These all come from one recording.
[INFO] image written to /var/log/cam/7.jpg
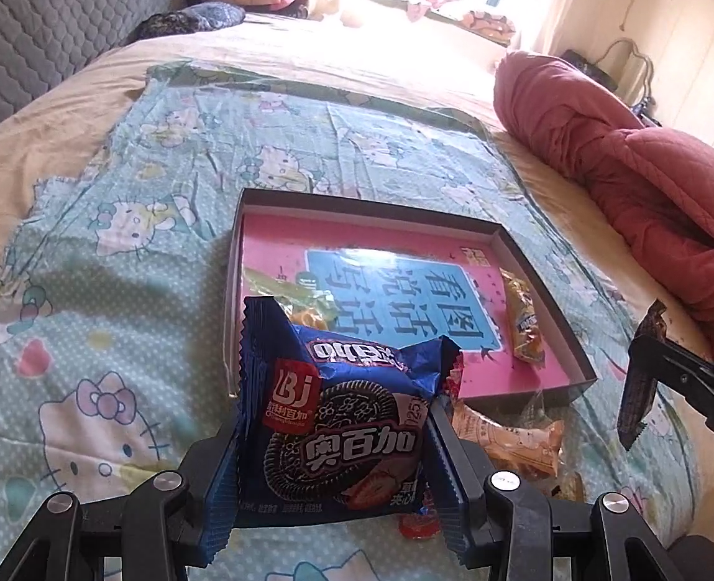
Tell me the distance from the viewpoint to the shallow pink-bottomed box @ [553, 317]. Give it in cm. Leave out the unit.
35.2
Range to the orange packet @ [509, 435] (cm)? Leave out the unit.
20.7
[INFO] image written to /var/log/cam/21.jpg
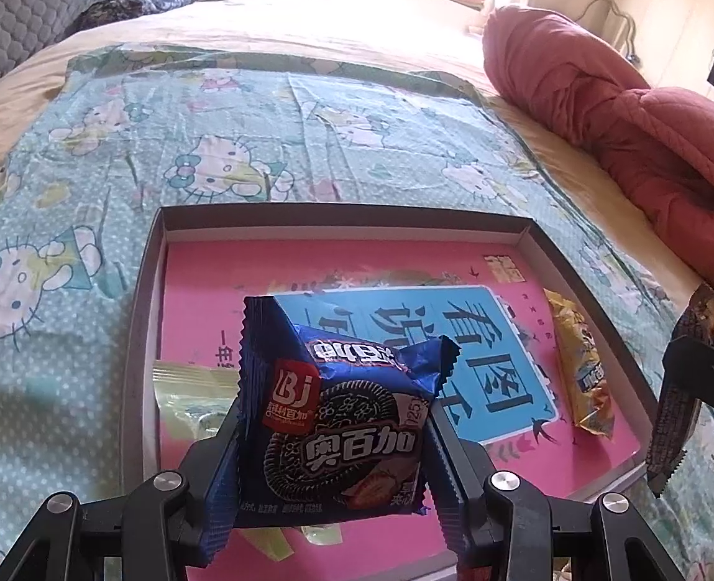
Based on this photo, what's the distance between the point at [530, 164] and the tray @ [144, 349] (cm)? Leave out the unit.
54.5
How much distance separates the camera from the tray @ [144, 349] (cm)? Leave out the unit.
16.1
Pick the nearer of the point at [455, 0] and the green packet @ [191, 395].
green packet @ [191, 395]
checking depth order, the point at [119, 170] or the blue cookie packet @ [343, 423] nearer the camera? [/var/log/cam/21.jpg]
blue cookie packet @ [343, 423]
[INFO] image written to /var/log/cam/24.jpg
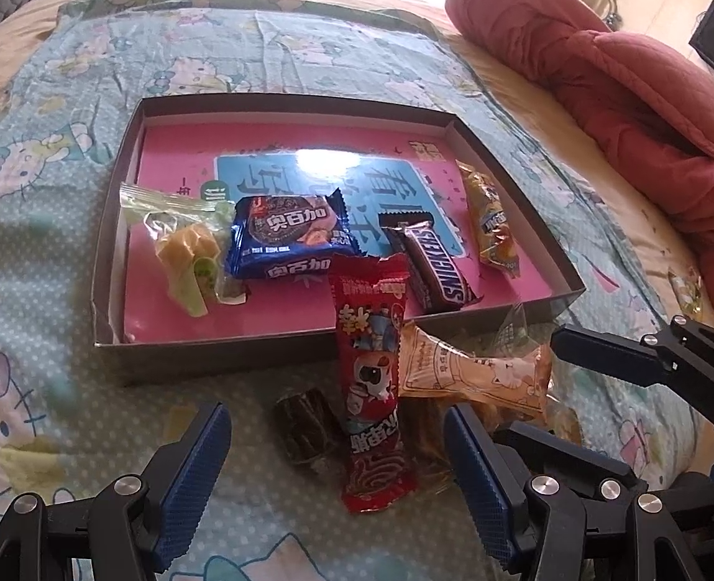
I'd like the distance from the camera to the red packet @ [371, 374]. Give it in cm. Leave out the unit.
15.2
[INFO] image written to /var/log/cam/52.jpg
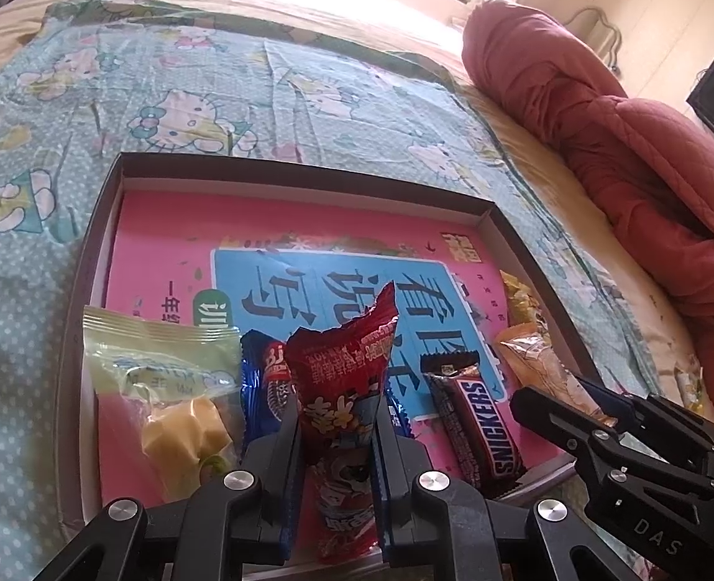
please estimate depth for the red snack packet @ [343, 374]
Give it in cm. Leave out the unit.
9.2
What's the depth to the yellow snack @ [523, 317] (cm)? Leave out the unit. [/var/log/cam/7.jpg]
33.0
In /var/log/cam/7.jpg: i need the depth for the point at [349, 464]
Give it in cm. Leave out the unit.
9.9
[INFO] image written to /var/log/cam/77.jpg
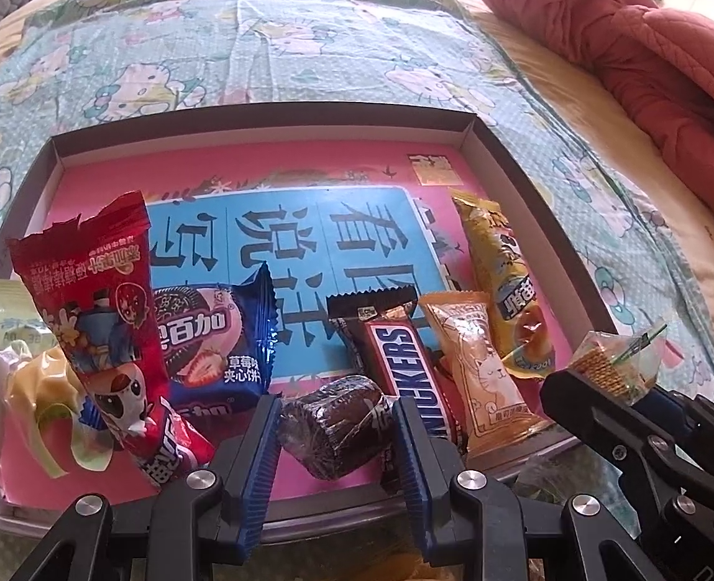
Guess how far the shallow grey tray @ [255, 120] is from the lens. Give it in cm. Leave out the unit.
22.6
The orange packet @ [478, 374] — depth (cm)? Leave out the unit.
14.2
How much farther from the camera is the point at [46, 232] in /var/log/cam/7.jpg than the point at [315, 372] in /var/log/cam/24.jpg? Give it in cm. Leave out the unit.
5.6
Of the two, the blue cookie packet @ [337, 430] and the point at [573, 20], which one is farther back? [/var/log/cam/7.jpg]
point at [573, 20]
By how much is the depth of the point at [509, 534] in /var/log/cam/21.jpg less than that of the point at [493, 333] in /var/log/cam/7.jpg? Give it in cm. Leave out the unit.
28.1
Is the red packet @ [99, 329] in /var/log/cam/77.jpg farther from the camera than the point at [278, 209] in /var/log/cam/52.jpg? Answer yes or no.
no
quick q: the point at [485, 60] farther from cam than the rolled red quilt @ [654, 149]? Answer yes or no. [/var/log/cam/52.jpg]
yes
